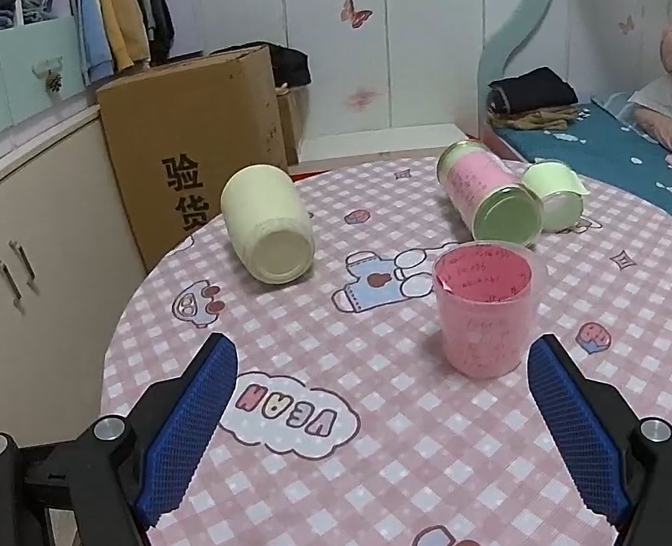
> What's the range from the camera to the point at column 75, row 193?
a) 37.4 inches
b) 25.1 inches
a
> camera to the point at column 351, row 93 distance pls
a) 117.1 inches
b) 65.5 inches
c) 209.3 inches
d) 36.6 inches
b
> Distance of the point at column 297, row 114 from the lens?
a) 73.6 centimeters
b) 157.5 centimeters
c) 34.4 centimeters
b
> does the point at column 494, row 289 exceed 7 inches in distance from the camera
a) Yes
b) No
a
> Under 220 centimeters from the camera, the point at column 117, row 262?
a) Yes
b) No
a
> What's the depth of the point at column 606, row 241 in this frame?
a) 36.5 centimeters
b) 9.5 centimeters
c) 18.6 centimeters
a
